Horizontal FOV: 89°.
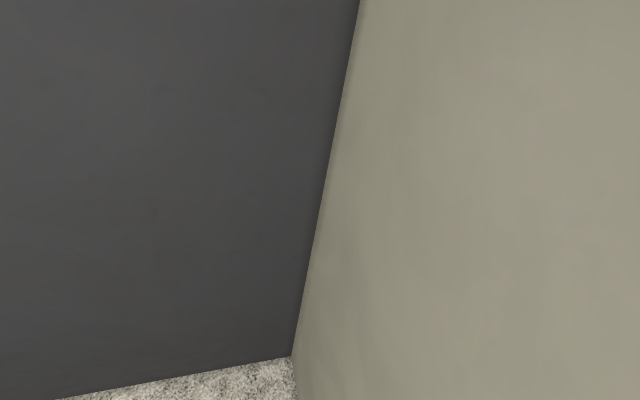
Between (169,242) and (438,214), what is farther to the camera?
(169,242)

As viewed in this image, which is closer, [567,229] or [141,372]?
[567,229]

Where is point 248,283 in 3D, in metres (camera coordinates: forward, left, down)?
(1.101, 0.243, 0.284)

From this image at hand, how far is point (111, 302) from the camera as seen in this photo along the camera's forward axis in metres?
1.004

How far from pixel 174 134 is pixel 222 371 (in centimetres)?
135.6

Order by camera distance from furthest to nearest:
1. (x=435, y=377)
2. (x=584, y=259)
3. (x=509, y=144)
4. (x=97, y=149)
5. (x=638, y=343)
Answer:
(x=97, y=149) > (x=435, y=377) > (x=509, y=144) > (x=584, y=259) > (x=638, y=343)

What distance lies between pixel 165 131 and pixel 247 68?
21.0 cm

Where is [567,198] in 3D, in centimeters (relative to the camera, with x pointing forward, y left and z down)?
(22.9, -17.5, -0.1)

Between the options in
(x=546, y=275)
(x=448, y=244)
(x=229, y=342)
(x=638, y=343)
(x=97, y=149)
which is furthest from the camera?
(x=229, y=342)

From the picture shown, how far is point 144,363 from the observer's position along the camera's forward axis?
1.356 m

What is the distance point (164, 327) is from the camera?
1183 mm

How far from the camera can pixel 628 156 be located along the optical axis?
0.630 feet

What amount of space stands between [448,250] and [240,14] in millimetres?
481

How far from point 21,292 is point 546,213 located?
1.197m

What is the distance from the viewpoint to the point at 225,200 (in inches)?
31.86

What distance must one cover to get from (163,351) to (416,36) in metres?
1.444

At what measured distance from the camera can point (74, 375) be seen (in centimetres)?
129.2

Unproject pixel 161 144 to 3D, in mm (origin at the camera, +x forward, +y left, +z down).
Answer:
(662, 324, -114)

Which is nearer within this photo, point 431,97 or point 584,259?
point 584,259

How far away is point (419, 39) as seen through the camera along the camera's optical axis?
0.392 meters

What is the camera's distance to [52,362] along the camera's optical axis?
118.2 centimetres

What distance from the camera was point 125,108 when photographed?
23.39 inches

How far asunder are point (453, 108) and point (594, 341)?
0.231m
